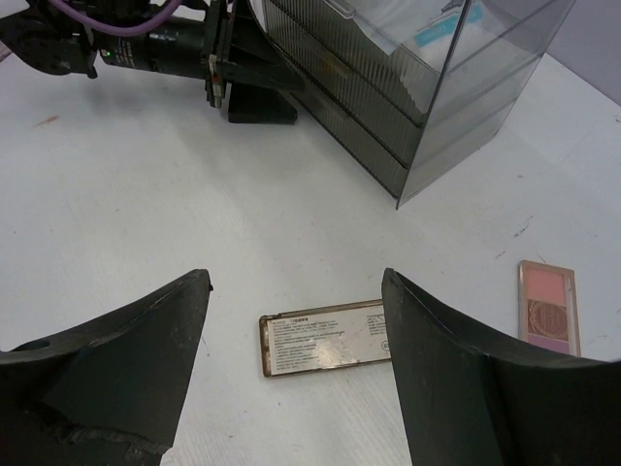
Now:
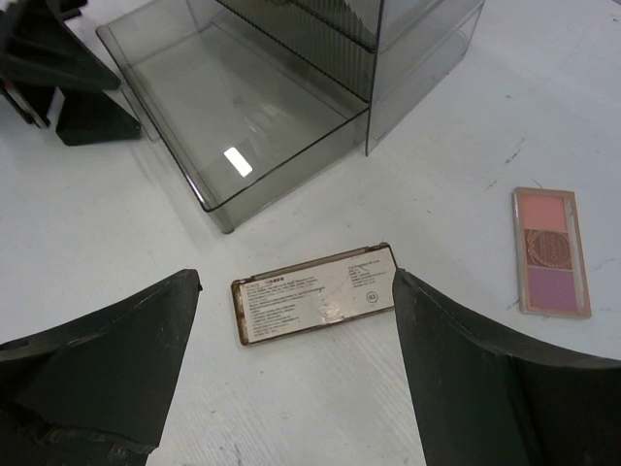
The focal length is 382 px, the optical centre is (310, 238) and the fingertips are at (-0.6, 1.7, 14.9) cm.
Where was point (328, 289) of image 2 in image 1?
[347, 334]
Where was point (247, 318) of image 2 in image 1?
[272, 352]
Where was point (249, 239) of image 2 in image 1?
[278, 278]
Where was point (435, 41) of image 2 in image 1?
[471, 121]
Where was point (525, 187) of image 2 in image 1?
[530, 261]
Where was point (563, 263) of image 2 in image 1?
[560, 334]
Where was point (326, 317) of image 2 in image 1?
[343, 359]
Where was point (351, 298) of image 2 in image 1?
[368, 344]
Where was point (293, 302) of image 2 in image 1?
[314, 342]
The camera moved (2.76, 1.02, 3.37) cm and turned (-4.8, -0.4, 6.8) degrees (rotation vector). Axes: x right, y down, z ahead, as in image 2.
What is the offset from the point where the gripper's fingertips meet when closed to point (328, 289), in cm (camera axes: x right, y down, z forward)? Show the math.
In image 1: (347, 334)
Lens distortion: small
Corrected for the turn = (347, 334) rotated by (4.8, 0.4, -6.8) degrees = (358, 296)
Disparity in x = 358 - 328 = 30 px
Pixels from centre = 358 - 310 = 48 px
Depth = (focal length * move right - pixels from centre * move ahead) / disparity = (382 * 2.76 - 48 * 3.37) / 30 = (1054.32 - 161.76) / 30 = 892.56 / 30 = 29.8 cm
Right of the camera = (x - centre x) * depth / focal length = (328 - 310) * 29.8 / 382 = 1.4 cm
Down from the camera = (y - centre y) * depth / focal length = (289 - 238) * 29.8 / 382 = 4.0 cm
Offset = (right, down, depth) - fingertips = (1.4, 4.0, 29.8) - (-0.6, 1.7, 14.9) = (2.0, 2.3, 14.9) cm
Is that point where the fingertips would close? no
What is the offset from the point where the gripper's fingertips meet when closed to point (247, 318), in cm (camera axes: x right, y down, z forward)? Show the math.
In image 1: (272, 352)
Lens distortion: small
Corrected for the turn = (272, 352) rotated by (4.8, 0.4, -6.8) degrees = (287, 321)
Disparity in x = 287 - 247 = 40 px
Pixels from centre = 287 - 310 = -23 px
Depth = (focal length * move right - pixels from centre * move ahead) / disparity = (382 * 2.76 - (-23) * 3.37) / 40 = (1054.32 - (-77.51)) / 40 = 1131.83 / 40 = 28.3 cm
Right of the camera = (x - centre x) * depth / focal length = (247 - 310) * 28.3 / 382 = -4.7 cm
Down from the camera = (y - centre y) * depth / focal length = (318 - 238) * 28.3 / 382 = 5.9 cm
Offset = (right, down, depth) - fingertips = (-4.7, 5.9, 28.3) - (-0.6, 1.7, 14.9) = (-4.1, 4.2, 13.4) cm
Is that point where the fingertips would close? no
